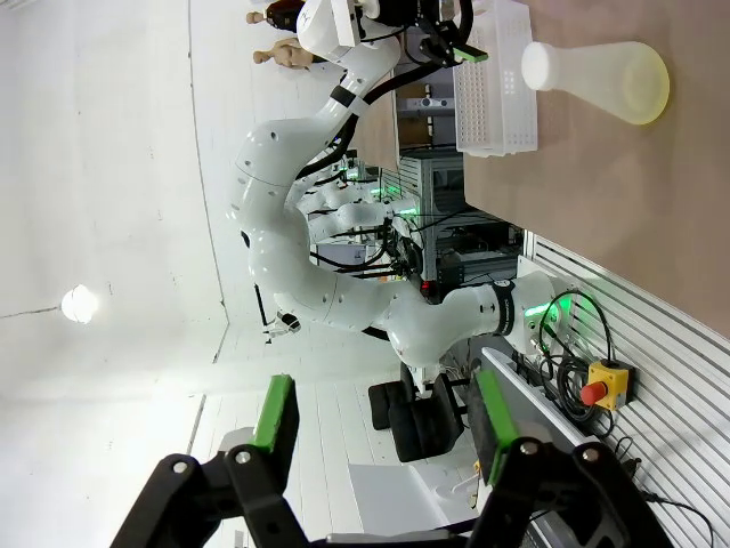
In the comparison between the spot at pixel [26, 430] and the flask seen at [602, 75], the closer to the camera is the flask seen at [602, 75].
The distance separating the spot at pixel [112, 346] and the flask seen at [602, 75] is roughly 550.5 cm.
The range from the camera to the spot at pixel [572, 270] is 81.0 cm.
